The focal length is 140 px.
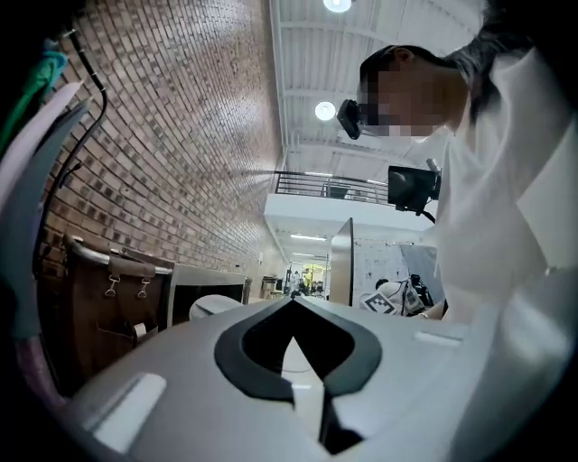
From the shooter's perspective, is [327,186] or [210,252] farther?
[327,186]

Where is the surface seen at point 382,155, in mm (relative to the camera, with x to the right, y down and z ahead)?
(2896, -2344, 3500)

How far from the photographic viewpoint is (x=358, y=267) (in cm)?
200.1

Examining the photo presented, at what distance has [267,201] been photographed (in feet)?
10.443

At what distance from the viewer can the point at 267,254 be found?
149.77 inches

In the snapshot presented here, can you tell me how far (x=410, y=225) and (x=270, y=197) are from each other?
356.6cm

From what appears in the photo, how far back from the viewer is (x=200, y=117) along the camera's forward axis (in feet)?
2.780

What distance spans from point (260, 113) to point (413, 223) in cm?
419.5

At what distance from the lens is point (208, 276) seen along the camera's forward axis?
63.5cm

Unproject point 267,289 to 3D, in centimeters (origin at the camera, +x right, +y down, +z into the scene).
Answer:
(-59.8, 157.4, 340.3)

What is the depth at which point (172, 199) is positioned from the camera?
81.1 centimetres

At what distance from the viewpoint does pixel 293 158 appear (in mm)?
4328

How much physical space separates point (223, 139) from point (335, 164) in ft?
12.871

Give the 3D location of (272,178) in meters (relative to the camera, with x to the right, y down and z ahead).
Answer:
(-0.462, -1.322, 3.332)

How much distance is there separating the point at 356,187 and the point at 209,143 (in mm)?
3620

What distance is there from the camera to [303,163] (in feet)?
14.583

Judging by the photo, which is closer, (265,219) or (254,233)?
(254,233)

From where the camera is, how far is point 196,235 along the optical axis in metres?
1.111

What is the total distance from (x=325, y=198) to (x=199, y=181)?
2683 mm

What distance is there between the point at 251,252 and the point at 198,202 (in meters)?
1.599

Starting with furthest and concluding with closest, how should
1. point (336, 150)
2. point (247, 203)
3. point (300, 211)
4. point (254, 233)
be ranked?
point (336, 150)
point (300, 211)
point (254, 233)
point (247, 203)

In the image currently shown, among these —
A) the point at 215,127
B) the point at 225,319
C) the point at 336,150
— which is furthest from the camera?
the point at 336,150
